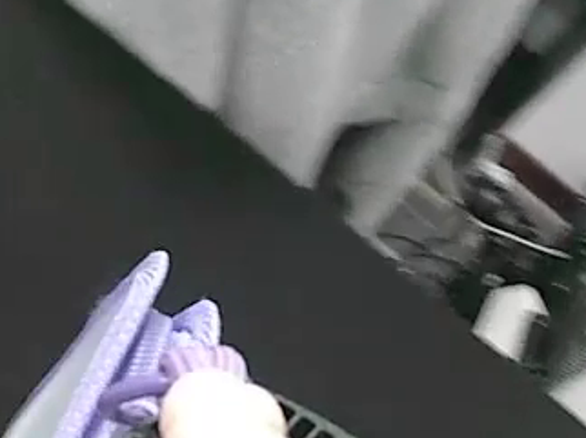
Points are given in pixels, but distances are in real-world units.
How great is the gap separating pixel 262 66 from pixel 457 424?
275 millimetres

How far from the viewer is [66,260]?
0.459m

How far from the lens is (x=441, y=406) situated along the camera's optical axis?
1.699 feet

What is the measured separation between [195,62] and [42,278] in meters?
0.190

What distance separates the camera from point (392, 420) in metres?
0.494

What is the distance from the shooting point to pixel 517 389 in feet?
1.827

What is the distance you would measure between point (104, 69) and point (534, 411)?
1.209 ft

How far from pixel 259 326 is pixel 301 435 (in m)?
0.370

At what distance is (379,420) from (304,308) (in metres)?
0.083

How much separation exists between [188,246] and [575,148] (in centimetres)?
147.3

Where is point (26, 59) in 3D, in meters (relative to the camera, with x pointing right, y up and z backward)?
(-0.169, 0.101, -0.535)

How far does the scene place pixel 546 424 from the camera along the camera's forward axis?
54.9 cm

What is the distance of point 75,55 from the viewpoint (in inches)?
21.87

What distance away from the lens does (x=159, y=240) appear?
495 millimetres

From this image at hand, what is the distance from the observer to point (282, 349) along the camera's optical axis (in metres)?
0.488

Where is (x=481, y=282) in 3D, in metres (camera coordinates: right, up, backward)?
(0.321, -0.109, -1.399)

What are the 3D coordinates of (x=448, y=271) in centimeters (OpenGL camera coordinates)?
(27.3, -9.3, -144.3)

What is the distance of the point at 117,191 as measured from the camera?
50.3 cm
